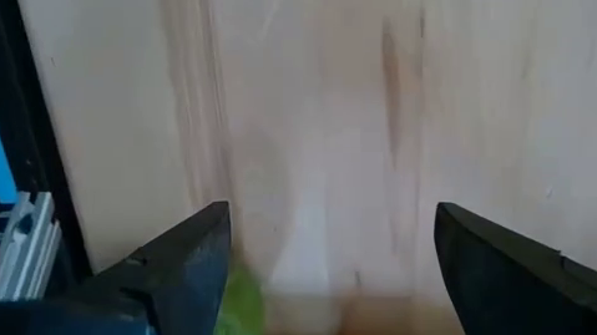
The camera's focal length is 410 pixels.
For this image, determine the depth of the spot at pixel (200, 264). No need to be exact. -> 8 cm
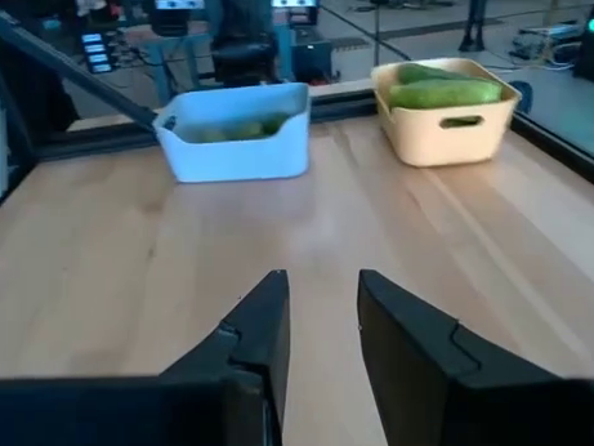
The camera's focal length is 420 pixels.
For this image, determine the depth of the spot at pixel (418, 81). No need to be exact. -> 53 cm
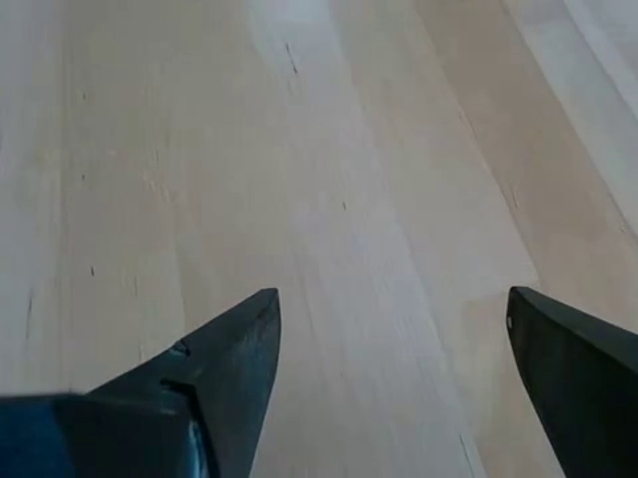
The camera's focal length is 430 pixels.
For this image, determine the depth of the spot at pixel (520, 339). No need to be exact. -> 10 cm
